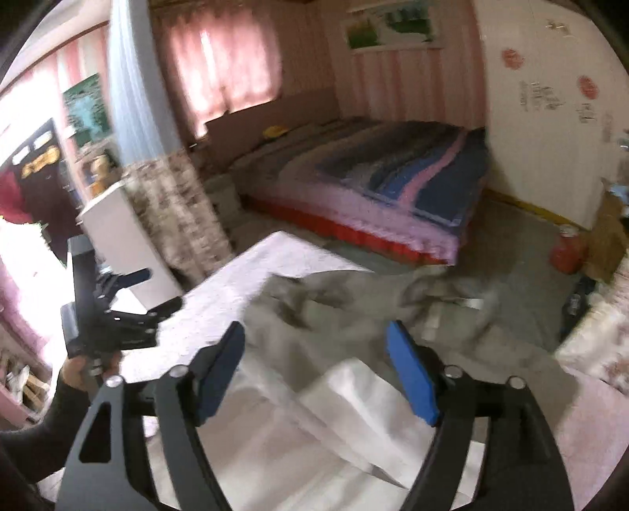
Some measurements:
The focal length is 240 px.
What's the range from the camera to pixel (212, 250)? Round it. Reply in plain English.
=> It's 1.4 meters away.
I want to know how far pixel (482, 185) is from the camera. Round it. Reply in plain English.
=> Close to 1.3 meters.
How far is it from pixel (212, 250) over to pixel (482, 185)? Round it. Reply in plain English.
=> Close to 1.8 meters.
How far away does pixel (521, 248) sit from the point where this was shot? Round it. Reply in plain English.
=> 1.3 meters from the camera.
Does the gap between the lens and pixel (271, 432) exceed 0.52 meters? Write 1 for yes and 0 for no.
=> 0
